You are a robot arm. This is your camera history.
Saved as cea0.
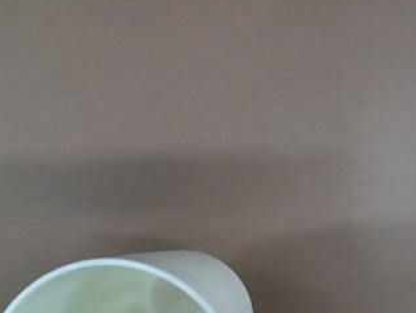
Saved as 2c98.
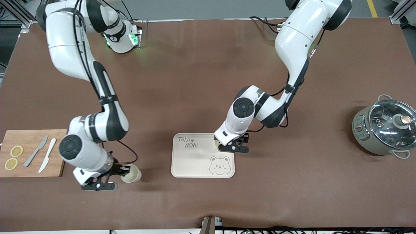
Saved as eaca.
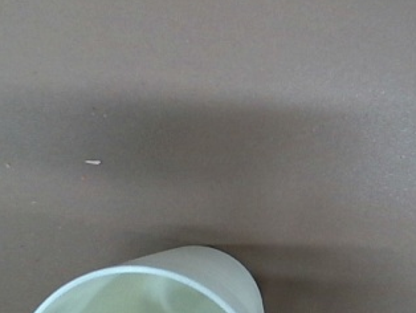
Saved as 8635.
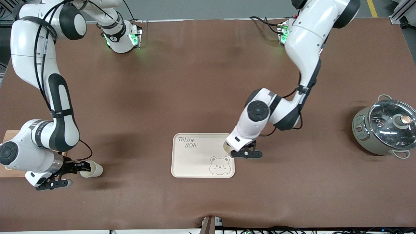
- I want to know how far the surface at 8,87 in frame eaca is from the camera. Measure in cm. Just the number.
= 23.7
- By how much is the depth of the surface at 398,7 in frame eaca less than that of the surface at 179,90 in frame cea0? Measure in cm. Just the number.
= 7.4
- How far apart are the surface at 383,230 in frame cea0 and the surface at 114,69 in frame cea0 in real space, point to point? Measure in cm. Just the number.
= 16.5
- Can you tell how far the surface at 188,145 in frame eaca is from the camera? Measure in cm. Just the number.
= 22.2
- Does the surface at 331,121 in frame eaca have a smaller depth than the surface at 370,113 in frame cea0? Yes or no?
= yes
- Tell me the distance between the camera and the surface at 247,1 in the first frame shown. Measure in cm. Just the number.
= 27.4
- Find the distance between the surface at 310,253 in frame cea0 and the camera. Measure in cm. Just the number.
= 26.1
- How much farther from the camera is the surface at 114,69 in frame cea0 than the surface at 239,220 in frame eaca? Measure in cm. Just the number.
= 6.6
